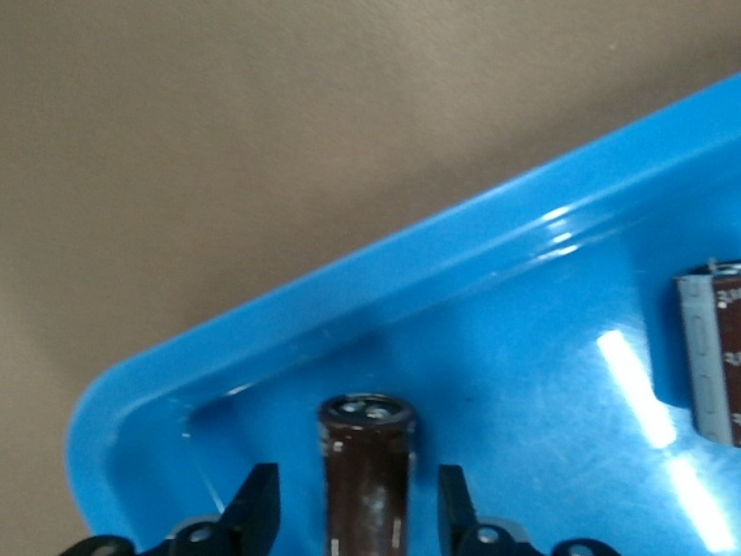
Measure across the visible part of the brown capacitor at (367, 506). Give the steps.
Physical size ≈ 2.4 cm
Endpoints: (326, 506), (408, 506)
Size in pixels = 408 - 326 = 82 px
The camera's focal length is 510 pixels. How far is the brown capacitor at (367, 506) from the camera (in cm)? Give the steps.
Distance = focal length * physical size / size in pixels = 510 * 2.4 / 82 = 14.9 cm
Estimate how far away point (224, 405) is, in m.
0.168
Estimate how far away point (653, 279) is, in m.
0.147
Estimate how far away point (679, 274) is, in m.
0.146
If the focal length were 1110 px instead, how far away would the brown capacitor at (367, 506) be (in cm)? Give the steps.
Distance = focal length * physical size / size in pixels = 1110 * 2.4 / 82 = 32.5 cm
